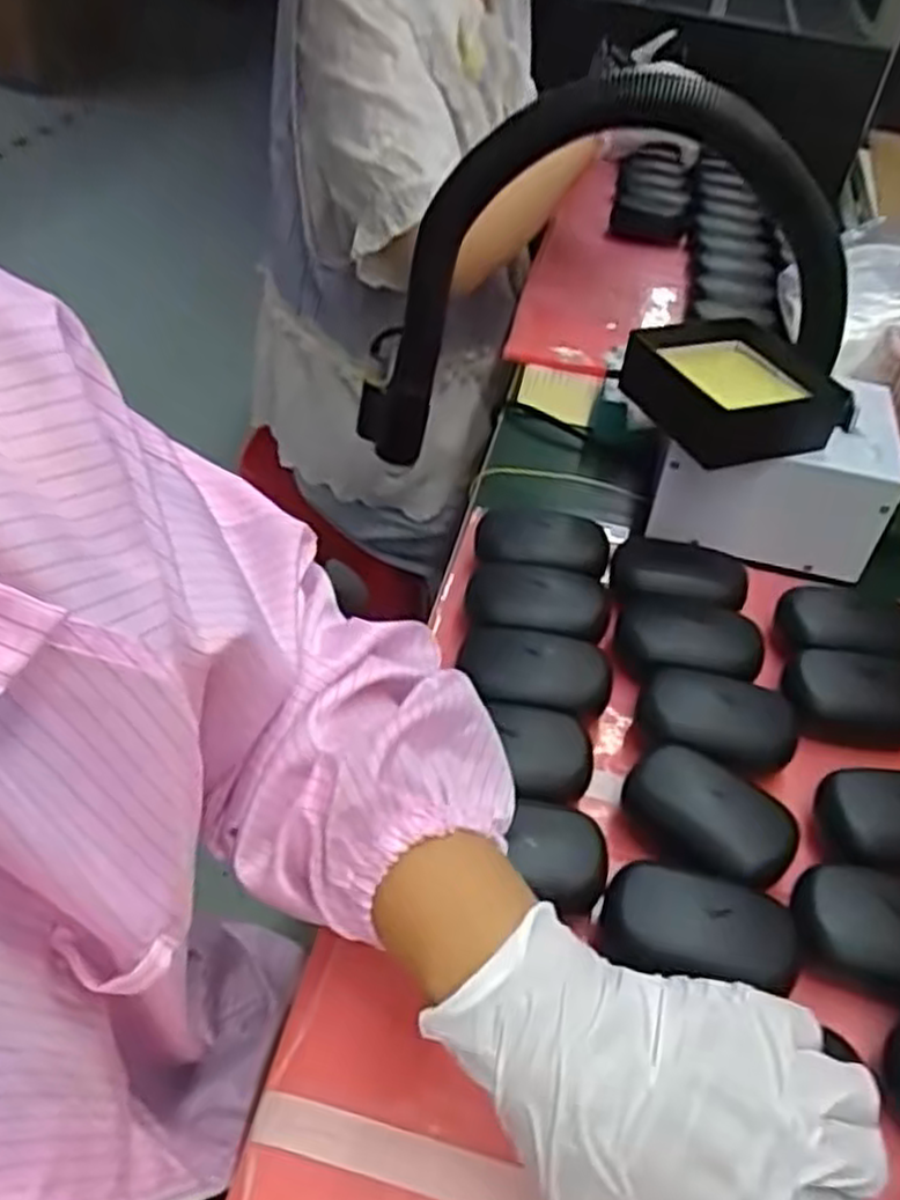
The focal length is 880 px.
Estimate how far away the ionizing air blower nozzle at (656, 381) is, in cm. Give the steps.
Edges: (359, 406), (853, 403)
True size ≈ 32.8 cm
Apparent size = √((853 − 359)² + (406 − 403)²) = 494 px
Depth = focal length × true size ÷ apparent size = 880 × 32.8 ÷ 494 = 58.4 cm
